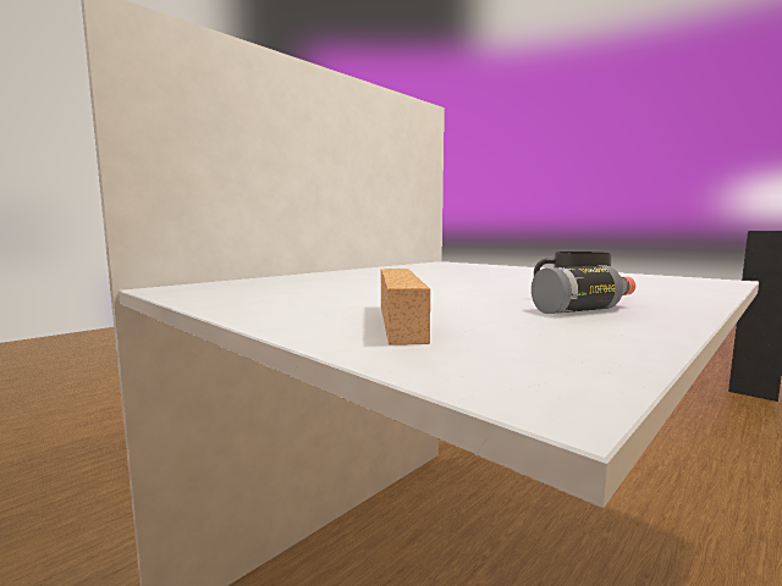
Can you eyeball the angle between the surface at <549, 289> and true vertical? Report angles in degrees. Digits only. 0
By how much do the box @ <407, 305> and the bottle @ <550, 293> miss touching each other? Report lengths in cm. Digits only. 18.4
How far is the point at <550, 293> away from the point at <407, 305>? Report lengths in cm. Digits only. 26.7
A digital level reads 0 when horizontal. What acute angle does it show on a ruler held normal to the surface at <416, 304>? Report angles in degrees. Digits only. 0
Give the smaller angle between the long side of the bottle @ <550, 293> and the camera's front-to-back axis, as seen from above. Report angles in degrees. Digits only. 69
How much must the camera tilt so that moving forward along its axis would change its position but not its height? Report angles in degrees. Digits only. 9
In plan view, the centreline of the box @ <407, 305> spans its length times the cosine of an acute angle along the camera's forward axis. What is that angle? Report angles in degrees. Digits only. 3
